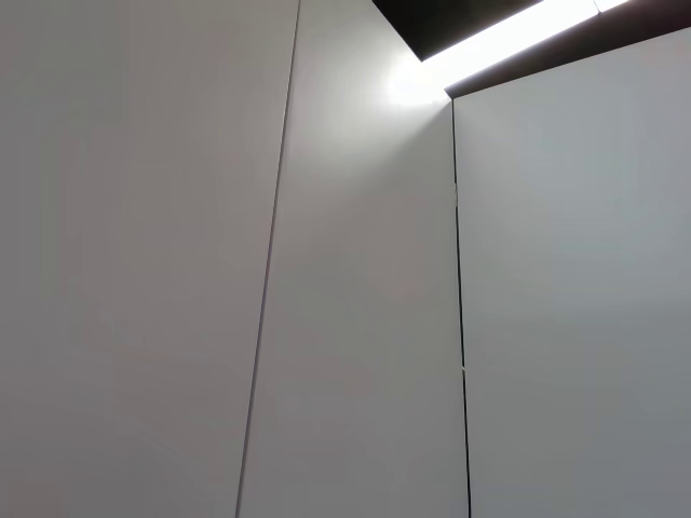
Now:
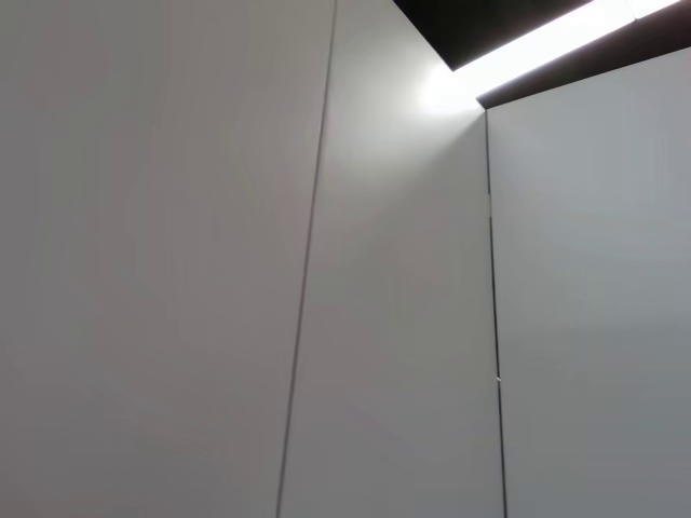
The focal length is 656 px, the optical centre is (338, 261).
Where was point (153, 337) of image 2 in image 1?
[109, 333]
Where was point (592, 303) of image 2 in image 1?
[557, 293]
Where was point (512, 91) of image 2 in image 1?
[479, 81]
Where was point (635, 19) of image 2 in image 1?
[599, 12]
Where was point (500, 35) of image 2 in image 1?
[467, 25]
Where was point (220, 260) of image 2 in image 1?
[180, 253]
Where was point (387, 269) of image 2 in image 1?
[353, 260]
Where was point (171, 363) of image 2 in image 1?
[128, 360]
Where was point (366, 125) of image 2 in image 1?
[332, 114]
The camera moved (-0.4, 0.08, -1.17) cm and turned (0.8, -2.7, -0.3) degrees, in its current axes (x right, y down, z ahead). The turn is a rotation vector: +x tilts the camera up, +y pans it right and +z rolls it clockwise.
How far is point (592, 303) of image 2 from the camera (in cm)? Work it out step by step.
Same point in image 1: (557, 293)
Lens distortion: small
Corrected for the turn = (557, 293) rotated by (-0.8, 2.7, 0.3) degrees = (592, 304)
Shift in y = 304 - 303 = 1 px, too small to triangulate
Estimated depth: about 91.6 cm
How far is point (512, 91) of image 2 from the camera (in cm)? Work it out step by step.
Same point in image 1: (479, 81)
Lens distortion: small
Corrected for the turn = (479, 81) rotated by (-0.8, 2.7, 0.3) degrees = (512, 90)
Shift in y = 90 - 91 = -1 px, too small to triangulate
Estimated depth: about 320.5 cm
